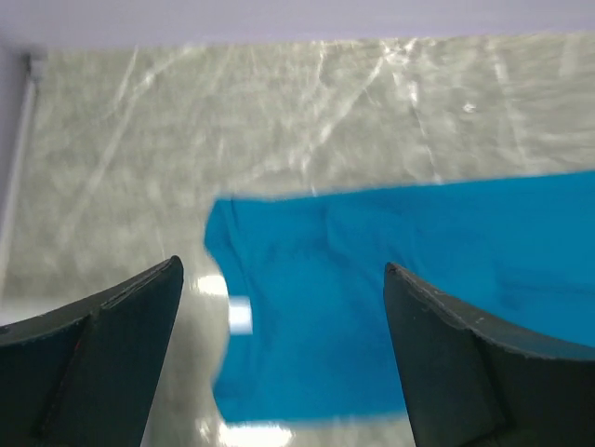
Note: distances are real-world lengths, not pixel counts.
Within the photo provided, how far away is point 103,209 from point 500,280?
0.42 metres

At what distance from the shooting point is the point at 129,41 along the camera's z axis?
0.43 meters

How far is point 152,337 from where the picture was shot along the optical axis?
119 millimetres

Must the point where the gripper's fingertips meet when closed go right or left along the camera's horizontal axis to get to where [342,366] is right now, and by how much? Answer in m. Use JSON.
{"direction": "right", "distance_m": 0.050}

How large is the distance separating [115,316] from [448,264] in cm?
32.8

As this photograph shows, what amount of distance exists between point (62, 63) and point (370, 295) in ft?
1.50

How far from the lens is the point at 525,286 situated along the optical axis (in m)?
0.35

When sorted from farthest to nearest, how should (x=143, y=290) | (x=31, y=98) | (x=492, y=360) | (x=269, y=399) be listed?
(x=31, y=98) → (x=269, y=399) → (x=143, y=290) → (x=492, y=360)

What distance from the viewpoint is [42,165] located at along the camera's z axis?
0.42m

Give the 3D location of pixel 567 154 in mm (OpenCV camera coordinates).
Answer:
(284, -75, 377)

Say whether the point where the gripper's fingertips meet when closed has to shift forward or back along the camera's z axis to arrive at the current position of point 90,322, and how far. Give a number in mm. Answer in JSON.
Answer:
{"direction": "back", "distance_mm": 65}

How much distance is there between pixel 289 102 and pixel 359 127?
0.08m

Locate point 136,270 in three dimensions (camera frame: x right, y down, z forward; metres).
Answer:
(-0.169, 0.047, 0.383)

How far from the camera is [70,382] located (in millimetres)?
77

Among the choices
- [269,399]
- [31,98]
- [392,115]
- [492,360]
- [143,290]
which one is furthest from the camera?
[31,98]

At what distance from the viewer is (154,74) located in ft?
1.41

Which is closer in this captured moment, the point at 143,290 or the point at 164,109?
the point at 143,290

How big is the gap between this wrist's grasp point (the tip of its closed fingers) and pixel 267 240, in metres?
0.22

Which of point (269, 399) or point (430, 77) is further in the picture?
point (430, 77)

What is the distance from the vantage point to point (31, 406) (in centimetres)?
6.6

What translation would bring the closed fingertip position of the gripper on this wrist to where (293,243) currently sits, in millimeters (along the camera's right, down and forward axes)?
(3, 0, 221)

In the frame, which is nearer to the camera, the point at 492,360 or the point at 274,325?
the point at 492,360

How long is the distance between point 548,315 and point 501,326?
32.8 cm

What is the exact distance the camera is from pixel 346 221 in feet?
1.22

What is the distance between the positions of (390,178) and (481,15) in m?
0.20

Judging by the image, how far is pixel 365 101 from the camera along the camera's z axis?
0.40m

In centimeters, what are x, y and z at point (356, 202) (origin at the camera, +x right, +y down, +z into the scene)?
(6.2, -2.4, 37.7)
